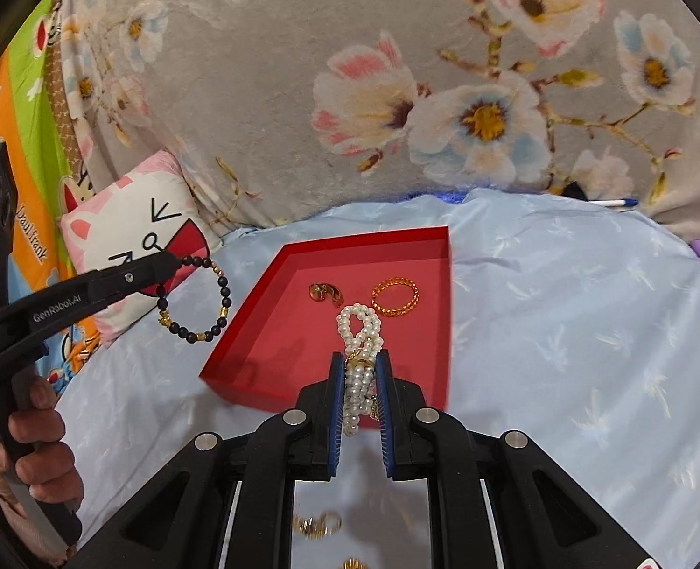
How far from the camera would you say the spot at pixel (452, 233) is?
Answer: 368 mm
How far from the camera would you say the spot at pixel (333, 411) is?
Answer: 82 mm
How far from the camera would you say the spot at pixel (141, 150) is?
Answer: 546 mm
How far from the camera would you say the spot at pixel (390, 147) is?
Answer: 415 mm
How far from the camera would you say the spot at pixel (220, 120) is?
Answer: 428 mm
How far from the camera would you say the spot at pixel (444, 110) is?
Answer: 338 mm
